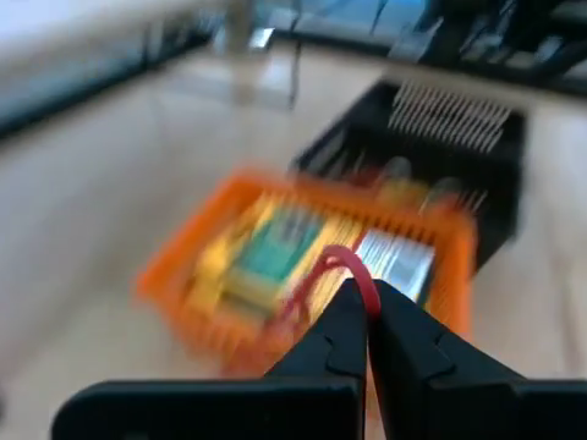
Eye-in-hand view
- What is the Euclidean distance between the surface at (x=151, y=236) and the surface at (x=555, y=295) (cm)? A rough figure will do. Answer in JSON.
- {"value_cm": 29}
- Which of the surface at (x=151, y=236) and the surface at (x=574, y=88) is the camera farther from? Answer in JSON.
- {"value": "surface at (x=574, y=88)"}
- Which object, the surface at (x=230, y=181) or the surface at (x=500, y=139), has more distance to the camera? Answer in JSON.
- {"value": "surface at (x=500, y=139)"}
